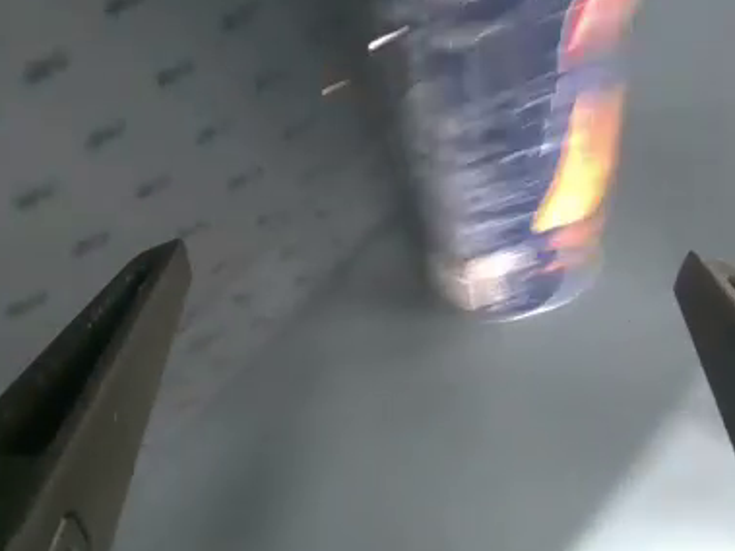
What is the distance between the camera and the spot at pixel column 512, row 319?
Around 0.271m
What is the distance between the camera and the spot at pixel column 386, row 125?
Around 0.266m
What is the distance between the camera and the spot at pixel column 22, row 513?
Around 0.070m
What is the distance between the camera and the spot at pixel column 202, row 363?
Around 0.262m
